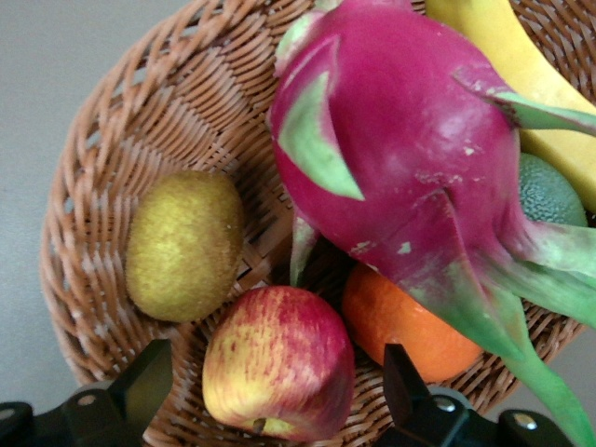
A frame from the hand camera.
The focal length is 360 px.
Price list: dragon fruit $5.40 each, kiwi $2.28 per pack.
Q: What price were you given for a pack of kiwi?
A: A pack of kiwi costs $2.28.
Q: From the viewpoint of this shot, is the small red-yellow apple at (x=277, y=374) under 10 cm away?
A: no
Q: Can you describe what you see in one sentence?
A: A wicker basket on a grey surface holds several fruits, including a large pink dragon fruit, an apple, a kiwi, an orange fruit and a yellow banana, with my dark gripper fingers at the bottom edge.
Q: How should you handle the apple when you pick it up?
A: Grip it gently around its sides so it doesn't bruise.
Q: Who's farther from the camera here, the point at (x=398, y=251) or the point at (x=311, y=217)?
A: the point at (x=311, y=217)
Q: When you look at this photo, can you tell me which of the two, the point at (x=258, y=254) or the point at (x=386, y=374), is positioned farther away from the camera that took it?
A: the point at (x=258, y=254)
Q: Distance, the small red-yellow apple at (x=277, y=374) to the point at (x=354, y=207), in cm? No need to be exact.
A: 7 cm
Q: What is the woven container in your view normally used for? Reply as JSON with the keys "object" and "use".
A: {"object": "wicker basket", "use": "holding or carrying items such as fruit"}
